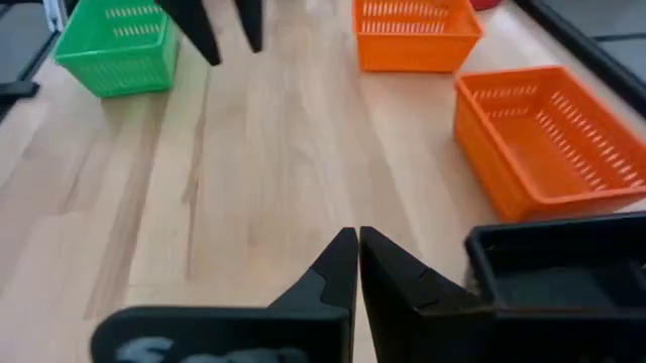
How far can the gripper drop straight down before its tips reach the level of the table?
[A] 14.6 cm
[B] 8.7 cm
[A]
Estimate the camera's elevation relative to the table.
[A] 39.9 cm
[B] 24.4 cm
[B]
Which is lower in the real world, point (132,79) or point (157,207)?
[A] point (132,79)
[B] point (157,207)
[B]
